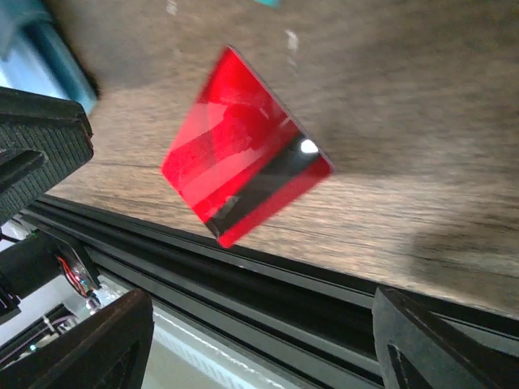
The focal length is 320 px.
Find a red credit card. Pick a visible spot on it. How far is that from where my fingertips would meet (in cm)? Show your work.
Where the fingertips would meet: at (263, 308), depth ≈ 9.5 cm
Red credit card: at (242, 160), depth ≈ 12.4 cm
Ahead = object depth - fingertip depth = 12.4 - 9.5 = 2.9 cm
Right of the fingertips ≈ -0.8 cm
Down from the fingertips ≈ -4.8 cm
Total distance = sqrt(ahead^2 + right^2 + down^2) = sqrt(2.9^2 + (-0.8)^2 + (-4.8)^2) = 5.7 cm
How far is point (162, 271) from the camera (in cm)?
23.5
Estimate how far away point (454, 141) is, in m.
0.076
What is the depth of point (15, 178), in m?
0.109
